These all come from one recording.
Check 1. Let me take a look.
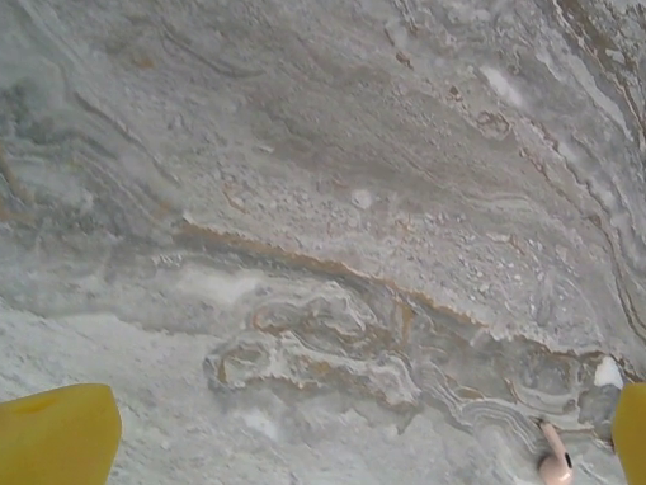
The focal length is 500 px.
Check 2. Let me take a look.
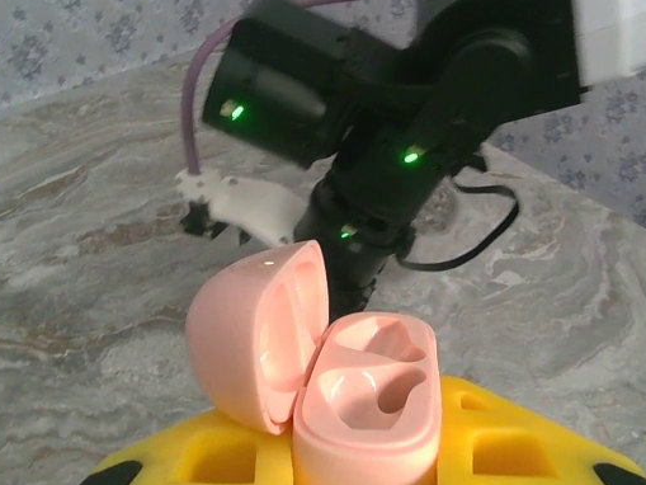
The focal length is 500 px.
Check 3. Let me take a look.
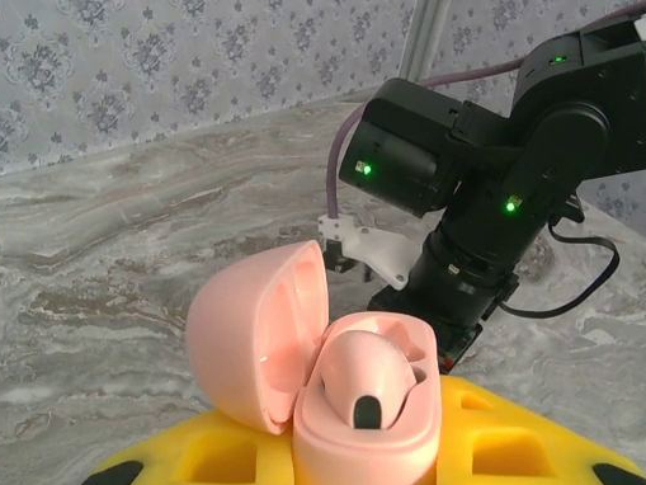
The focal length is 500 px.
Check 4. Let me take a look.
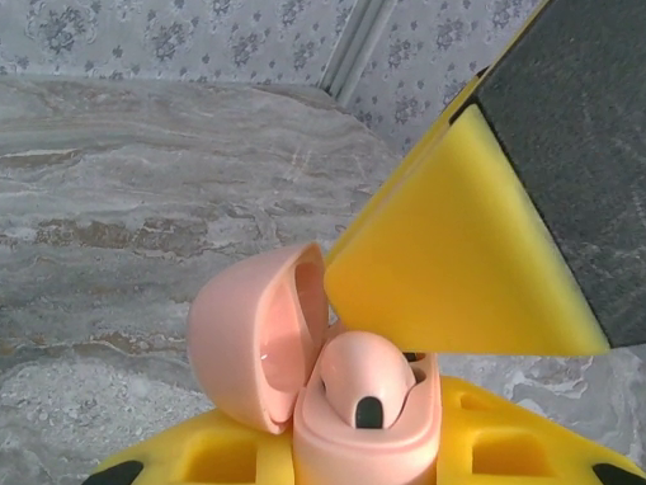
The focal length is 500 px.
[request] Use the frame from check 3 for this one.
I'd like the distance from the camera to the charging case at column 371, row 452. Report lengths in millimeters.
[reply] The depth is 61 mm.
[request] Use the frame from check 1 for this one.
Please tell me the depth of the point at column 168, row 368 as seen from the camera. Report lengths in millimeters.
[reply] 220 mm from the camera.
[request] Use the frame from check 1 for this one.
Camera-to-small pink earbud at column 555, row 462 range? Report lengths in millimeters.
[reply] Close to 263 mm.
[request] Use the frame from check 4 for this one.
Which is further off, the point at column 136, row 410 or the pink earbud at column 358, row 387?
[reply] It's the point at column 136, row 410.
